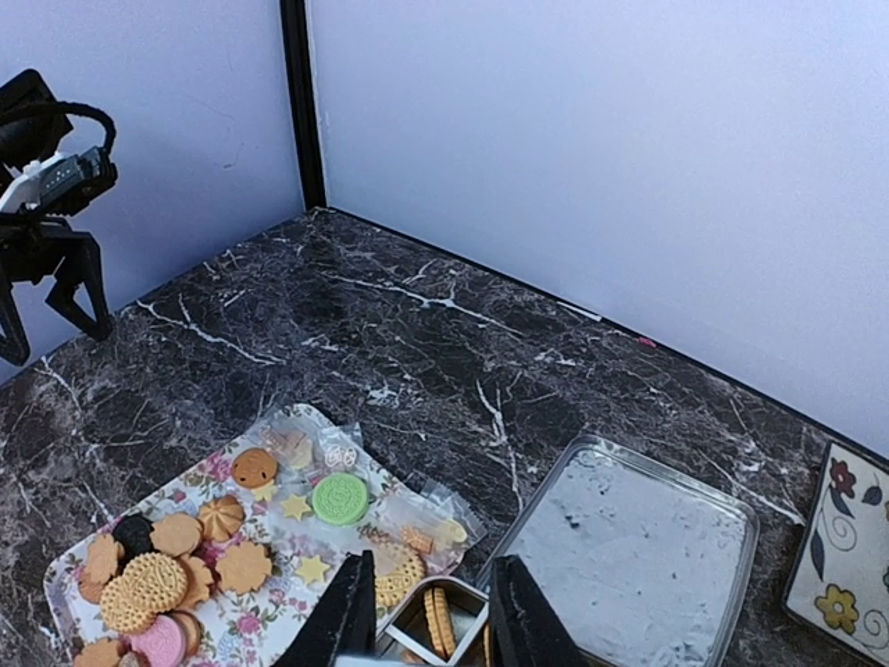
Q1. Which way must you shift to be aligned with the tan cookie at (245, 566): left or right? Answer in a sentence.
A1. The tan cookie at (245, 566) is positioned to the gripper's left.

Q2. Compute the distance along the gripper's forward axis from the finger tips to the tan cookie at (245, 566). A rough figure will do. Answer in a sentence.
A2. The gripper's remaining advance to be level with the tan cookie at (245, 566) is 132mm.

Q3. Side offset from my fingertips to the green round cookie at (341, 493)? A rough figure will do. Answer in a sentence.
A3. The side-to-side move that centers the gripper on the green round cookie at (341, 493) is 72mm left.

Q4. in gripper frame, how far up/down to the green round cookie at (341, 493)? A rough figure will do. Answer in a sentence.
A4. The TCP, moving up or down in the end effector's frame to center on the green round cookie at (341, 493), needs to go 176mm down.

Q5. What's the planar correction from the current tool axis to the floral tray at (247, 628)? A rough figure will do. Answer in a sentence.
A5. To aim the arm at the floral tray at (247, 628), jog it 128mm left and 212mm down.

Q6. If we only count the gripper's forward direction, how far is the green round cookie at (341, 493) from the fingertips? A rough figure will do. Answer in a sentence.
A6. Along the tool axis, the green round cookie at (341, 493) sits beyond the tool tip by 202mm.

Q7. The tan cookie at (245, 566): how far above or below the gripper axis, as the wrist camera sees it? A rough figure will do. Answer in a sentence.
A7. In the end effector frame, the vertical misalignment between the approach axis and the tan cookie at (245, 566) is 188mm down.

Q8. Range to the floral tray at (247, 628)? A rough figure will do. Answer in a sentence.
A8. The depth of the floral tray at (247, 628) is 269mm.

